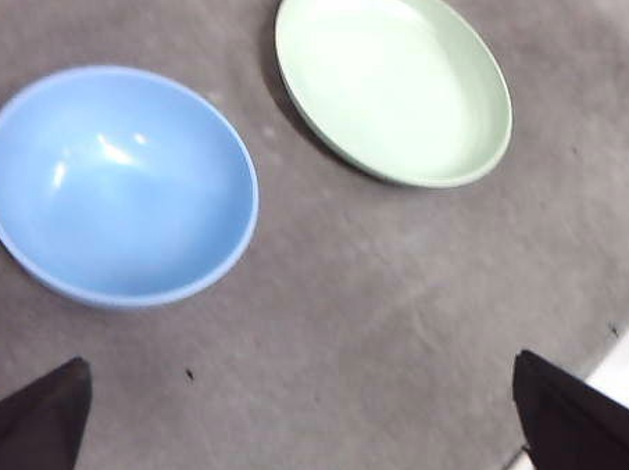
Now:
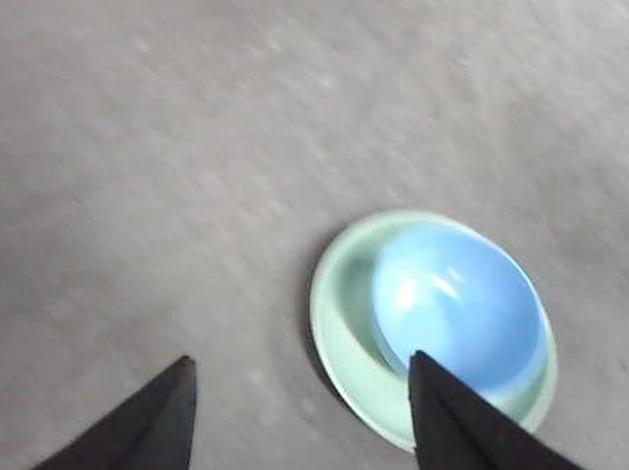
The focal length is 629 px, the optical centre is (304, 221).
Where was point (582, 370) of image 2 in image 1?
[537, 147]
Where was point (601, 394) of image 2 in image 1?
[554, 169]
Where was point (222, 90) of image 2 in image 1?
out of view
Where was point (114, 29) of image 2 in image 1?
out of view
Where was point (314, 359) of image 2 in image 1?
[276, 91]
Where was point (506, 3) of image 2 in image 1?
out of view
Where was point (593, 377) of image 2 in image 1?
[547, 155]
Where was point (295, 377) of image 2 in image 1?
[255, 105]
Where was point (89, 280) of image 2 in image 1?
out of view
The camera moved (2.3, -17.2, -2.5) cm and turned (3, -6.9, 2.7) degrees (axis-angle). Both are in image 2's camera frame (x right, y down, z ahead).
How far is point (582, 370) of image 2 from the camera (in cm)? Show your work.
Match in image 1: (537, 147)
Lens distortion: small
Corrected for the turn = (537, 147) rotated by (-3, 6.9, -2.7) degrees = (623, 164)
Disparity in y = 164 - 370 = -206 px
Pixels from centre = 164 - 221 = -57 px
Depth = (focal length × move down - pixels from centre × move ahead) / disparity = (629 × (-17.2) - (-57) × (-2.5)) / (-206) = (-10818.8 - 142.5) / (-206) = -10961.3 / (-206) = 53.2 cm
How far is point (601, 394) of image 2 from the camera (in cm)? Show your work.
Match in image 1: (554, 169)
Lens distortion: small
Corrected for the turn = (554, 169) rotated by (-3, 6.9, -2.7) degrees = (643, 186)
Disparity in y = 186 - 394 = -208 px
Pixels from centre = 186 - 221 = -35 px
Depth = (focal length × move down - pixels from centre × move ahead) / disparity = (629 × (-17.2) - (-35) × (-2.5)) / (-208) = (-10818.8 - 87.5) / (-208) = -10906.3 / (-208) = 52.4 cm
